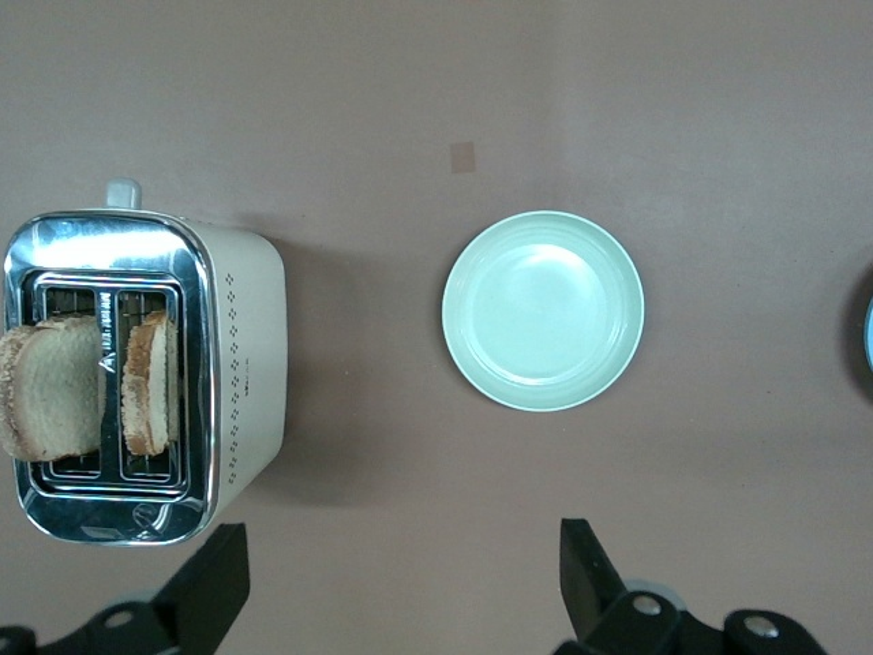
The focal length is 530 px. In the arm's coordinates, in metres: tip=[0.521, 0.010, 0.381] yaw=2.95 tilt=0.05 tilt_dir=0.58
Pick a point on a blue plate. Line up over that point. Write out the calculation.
Blue plate: at (543, 307)
Where the gripper would land: (445, 346)
Gap right in the picture: about 0.100 m
Gap up in the picture: about 0.039 m
Picture right, in the arm's axes = (cos(yaw), sin(yaw)) = (cos(2.95), sin(2.95)) = (-0.982, 0.190)
Picture up, in the arm's axes = (-sin(yaw), cos(yaw)) = (-0.190, -0.982)
Move = gap right * picture right + gap up * picture up = 0.100 * (-0.982, 0.190) + 0.039 * (-0.190, -0.982) = (-0.106, -0.019) m
New position = tip + move = (0.521, 0.010) + (-0.106, -0.019) = (0.415, -0.009) m
Distance to move = sqrt((-0.106)^2 + (-0.019)^2) = 0.108 m
Lined up already (within 0.02 m)? 0.108 >= 0.02, so no
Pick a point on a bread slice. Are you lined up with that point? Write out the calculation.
Bread slice: at (49, 360)
Where the gripper would land: (445, 346)
Gap right in the picture: about -0.264 m
Gap up in the picture: about 0.025 m (measured parallel to the ground, though from here the point appears below the landing spot)
Picture right, in the arm's axes = (cos(yaw), sin(yaw)) = (cos(2.95), sin(2.95)) = (-0.982, 0.190)
Picture up, in the arm's axes = (-sin(yaw), cos(yaw)) = (-0.190, -0.982)
Move = gap right * picture right + gap up * picture up = -0.264 * (-0.982, 0.190) + 0.025 * (-0.190, -0.982) = (0.254, -0.075) m
New position = tip + move = (0.521, 0.010) + (0.254, -0.075) = (0.775, -0.065) m
Distance to move = sqrt(0.254^2 + (-0.075)^2) = 0.265 m
Lined up (within 0.02 m)? 0.265 >= 0.02, so no
